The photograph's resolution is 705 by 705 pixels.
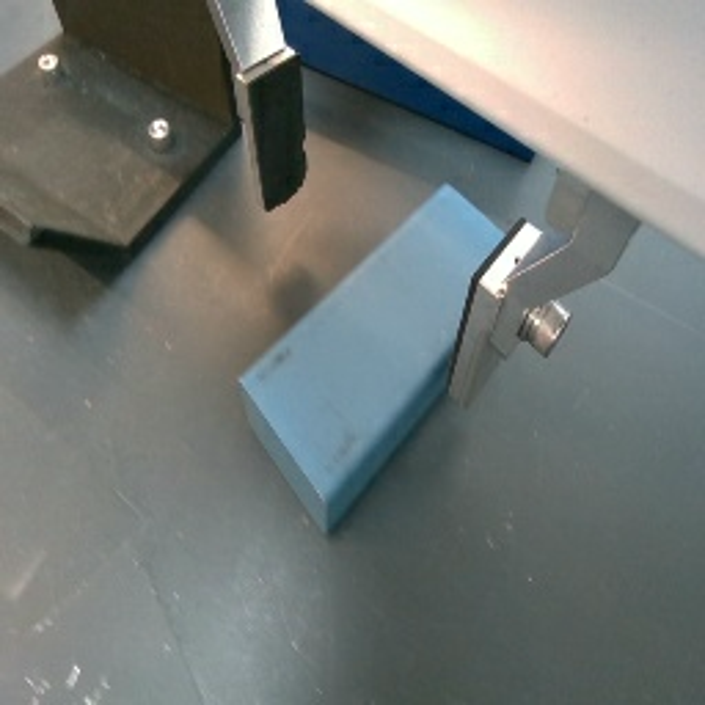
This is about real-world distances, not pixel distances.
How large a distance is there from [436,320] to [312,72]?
0.510 ft

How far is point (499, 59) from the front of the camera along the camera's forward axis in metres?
0.068

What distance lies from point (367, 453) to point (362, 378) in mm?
18

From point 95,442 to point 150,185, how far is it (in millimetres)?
89

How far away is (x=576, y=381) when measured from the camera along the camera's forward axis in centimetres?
16.3

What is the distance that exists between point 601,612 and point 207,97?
0.731ft

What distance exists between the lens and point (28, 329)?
6.46 inches

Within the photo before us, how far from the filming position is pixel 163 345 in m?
0.163

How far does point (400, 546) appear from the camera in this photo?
136 mm

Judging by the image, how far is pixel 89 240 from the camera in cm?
15.8

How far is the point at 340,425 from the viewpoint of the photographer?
124 mm

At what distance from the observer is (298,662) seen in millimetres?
122

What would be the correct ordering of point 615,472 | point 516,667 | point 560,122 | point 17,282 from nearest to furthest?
point 560,122
point 516,667
point 615,472
point 17,282

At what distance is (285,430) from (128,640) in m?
0.064

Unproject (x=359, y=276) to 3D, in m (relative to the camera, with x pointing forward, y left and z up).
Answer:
(0.147, -0.005, 0.019)

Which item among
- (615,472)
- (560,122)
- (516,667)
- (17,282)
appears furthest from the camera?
(17,282)

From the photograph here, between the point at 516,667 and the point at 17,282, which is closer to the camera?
the point at 516,667

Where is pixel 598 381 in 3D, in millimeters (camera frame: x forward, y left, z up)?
(163, -97, -8)

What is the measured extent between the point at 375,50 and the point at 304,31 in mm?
42

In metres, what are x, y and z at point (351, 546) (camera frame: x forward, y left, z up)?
(0.135, -0.002, -0.046)

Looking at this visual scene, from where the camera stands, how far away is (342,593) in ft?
0.425

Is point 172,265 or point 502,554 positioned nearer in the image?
point 502,554
